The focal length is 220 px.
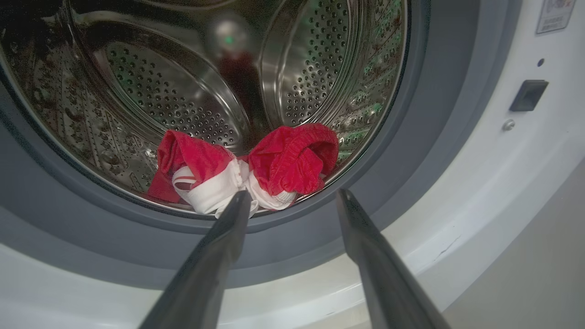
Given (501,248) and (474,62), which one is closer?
(474,62)

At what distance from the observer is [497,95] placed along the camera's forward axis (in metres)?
0.151

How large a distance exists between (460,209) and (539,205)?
0.064 meters

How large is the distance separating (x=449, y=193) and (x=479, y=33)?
0.128 m

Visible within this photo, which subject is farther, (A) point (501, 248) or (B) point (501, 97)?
(A) point (501, 248)

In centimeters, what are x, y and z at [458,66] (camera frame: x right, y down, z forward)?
(12.7, -8.4, 16.6)

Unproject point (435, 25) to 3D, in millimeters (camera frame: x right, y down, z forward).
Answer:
(115, -121, 174)

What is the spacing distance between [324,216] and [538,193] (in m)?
0.196

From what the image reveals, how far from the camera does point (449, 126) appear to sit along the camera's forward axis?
180mm

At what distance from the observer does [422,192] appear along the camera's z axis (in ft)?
0.661

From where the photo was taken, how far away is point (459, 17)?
0.506 feet

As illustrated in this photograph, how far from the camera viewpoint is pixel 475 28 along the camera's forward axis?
146 mm

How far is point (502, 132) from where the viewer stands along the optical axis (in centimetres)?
16.5

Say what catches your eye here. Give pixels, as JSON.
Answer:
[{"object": "grey rubber ring", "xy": [411, 137]}]

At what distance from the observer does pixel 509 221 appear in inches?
8.24

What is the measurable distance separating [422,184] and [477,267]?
0.150m

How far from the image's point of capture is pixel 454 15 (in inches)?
6.17
